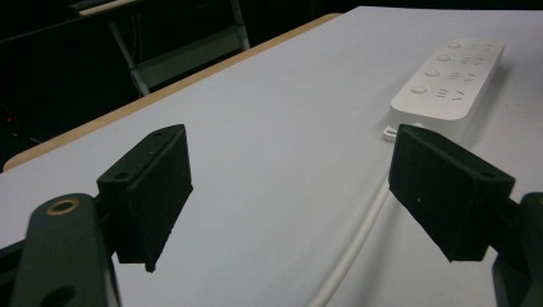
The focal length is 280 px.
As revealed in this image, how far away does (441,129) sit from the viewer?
0.839 feet

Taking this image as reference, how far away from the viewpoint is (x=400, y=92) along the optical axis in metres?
0.297

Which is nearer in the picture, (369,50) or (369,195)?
(369,195)

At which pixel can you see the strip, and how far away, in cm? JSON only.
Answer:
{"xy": [451, 79], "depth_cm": 29.8}

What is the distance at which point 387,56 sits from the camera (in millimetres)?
458

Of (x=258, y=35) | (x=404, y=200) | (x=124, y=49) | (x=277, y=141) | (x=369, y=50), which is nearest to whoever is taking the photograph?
(x=404, y=200)

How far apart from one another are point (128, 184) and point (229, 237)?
176mm

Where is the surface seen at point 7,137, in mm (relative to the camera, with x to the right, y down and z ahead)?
(-1498, -92, 1562)

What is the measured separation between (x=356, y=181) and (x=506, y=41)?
1.229 feet

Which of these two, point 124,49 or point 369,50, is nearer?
point 369,50

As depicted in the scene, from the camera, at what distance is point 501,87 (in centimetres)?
32.4

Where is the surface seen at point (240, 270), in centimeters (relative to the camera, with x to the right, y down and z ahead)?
(-2.4, 8.8, 20.8)

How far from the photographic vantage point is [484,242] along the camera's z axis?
7.5 centimetres

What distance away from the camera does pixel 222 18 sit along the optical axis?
1.848 metres

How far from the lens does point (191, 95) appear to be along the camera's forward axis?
0.485 meters

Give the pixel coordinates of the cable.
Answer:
[355,246]

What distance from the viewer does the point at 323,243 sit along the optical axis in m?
0.211

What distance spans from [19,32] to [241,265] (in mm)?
1411

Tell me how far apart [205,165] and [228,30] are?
1688mm
